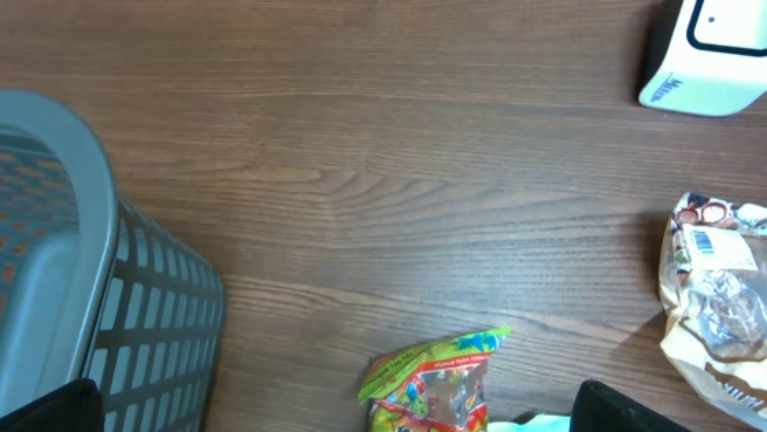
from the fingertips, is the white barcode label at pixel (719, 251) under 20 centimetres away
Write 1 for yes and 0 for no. 0
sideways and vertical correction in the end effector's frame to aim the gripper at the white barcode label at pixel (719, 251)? right: 31.6 centimetres, down: 8.8 centimetres
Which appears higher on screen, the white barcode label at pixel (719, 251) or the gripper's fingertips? the white barcode label at pixel (719, 251)
